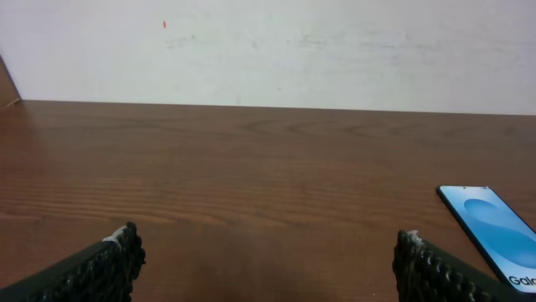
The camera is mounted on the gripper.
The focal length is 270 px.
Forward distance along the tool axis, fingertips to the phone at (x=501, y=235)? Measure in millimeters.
Estimated 163 mm.
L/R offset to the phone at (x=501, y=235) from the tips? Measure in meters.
0.263 m right, roughly.
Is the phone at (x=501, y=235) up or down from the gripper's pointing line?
It's down.
